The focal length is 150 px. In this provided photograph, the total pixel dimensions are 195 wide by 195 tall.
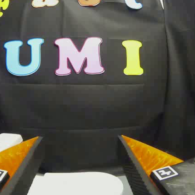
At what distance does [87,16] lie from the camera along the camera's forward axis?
1.08 metres

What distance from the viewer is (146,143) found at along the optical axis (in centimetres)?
119.0

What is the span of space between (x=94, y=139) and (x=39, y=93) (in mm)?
562

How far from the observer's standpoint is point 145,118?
3.750ft

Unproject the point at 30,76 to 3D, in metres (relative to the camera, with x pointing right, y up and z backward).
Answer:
(-0.485, 0.162, -0.997)

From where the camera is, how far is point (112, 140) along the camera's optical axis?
1113 millimetres

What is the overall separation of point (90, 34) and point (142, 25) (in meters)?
0.48

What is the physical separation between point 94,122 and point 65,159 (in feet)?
1.38

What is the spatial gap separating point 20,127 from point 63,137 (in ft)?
1.11

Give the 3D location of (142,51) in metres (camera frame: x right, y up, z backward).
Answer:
(0.377, 0.412, -1.116)

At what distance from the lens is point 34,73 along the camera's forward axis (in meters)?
1.00

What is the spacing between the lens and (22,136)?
3.354ft

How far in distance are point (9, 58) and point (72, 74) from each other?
0.52 metres

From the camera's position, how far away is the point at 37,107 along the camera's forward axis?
101.4cm

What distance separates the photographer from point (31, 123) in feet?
3.35

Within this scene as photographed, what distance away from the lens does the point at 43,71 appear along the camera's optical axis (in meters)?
1.01

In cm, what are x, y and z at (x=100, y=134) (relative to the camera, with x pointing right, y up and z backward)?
(2.5, -32.3, -109.4)

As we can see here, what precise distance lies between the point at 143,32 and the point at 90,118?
36.28 inches
